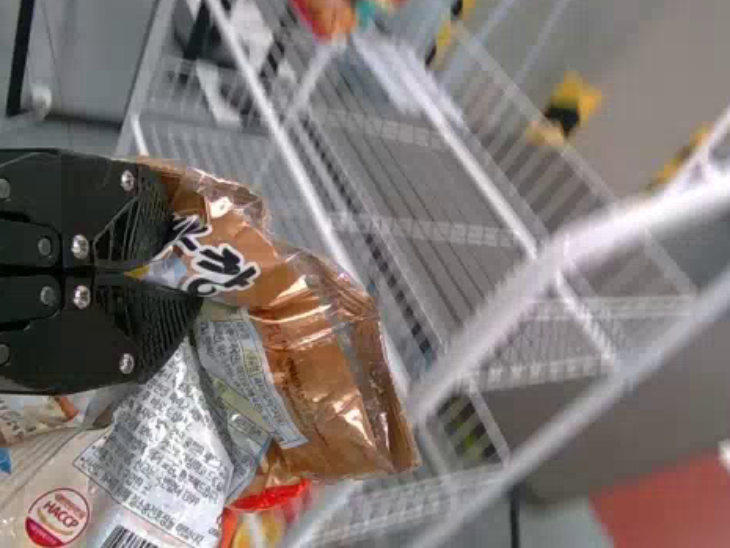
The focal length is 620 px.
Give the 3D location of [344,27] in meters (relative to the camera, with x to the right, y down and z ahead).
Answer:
(-0.025, -0.307, 0.766)

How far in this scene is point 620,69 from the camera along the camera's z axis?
173.4 centimetres

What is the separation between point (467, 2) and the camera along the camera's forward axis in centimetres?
215.6

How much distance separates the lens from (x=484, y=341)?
34.5 centimetres

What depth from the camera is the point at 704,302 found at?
1.589ft

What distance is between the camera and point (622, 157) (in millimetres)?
2098

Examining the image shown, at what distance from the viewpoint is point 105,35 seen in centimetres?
228.0

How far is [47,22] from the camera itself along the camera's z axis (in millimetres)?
2175

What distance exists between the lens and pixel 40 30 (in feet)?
6.951
